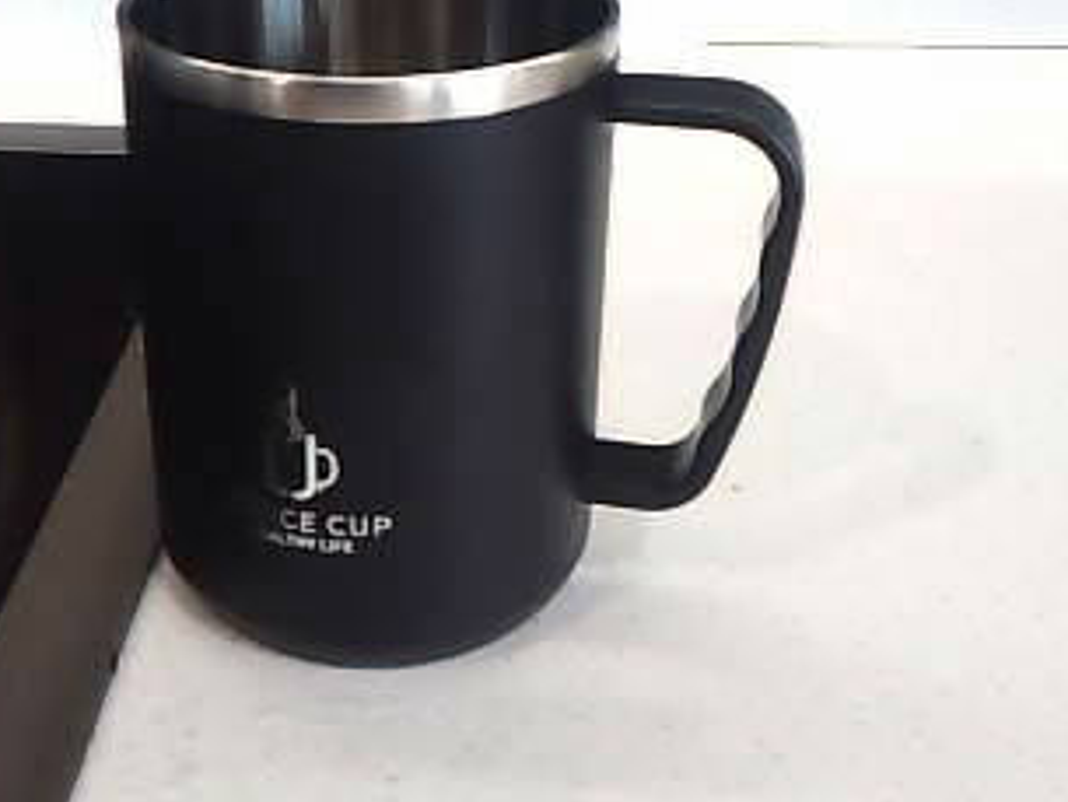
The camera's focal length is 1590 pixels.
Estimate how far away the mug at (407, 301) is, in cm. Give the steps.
Physical span ~ 10.4 cm
Edges: (145, 319), (788, 276)
Span in pixels = sqrt((788 - 145)**2 + (319 - 276)**2) = 644 px
Depth = focal length * physical span / span in pixels = 1590 * 10.4 / 644 = 25.7 cm
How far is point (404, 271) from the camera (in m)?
0.238
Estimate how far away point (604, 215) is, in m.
0.262
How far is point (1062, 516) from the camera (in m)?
0.318
